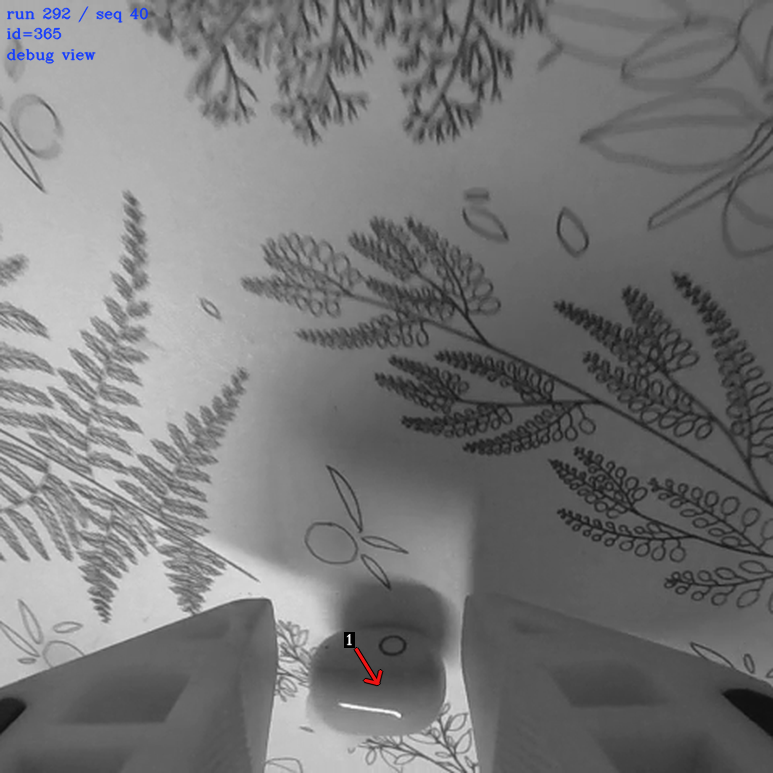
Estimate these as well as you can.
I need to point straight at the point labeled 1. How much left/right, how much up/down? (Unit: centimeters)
0.1 right, 0.9 down
